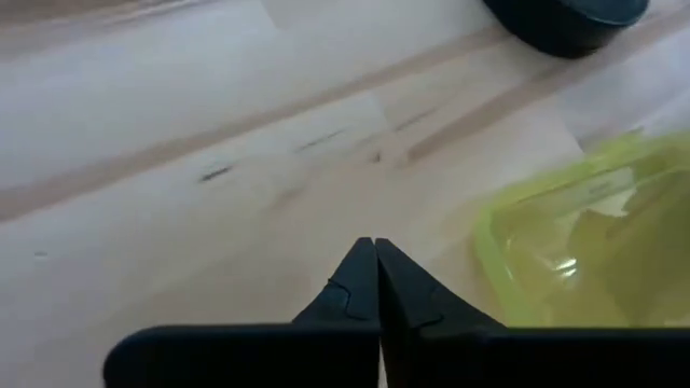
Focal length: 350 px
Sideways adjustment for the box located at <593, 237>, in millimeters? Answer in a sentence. Lining my fingers up with the box located at <593, 237> takes a sideways move of 126 mm to the right.
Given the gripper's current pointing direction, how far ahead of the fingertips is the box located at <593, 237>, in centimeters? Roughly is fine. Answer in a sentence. Counting only the direction the gripper points, the box located at <593, 237> is ahead of the jaw tips by 8 cm.
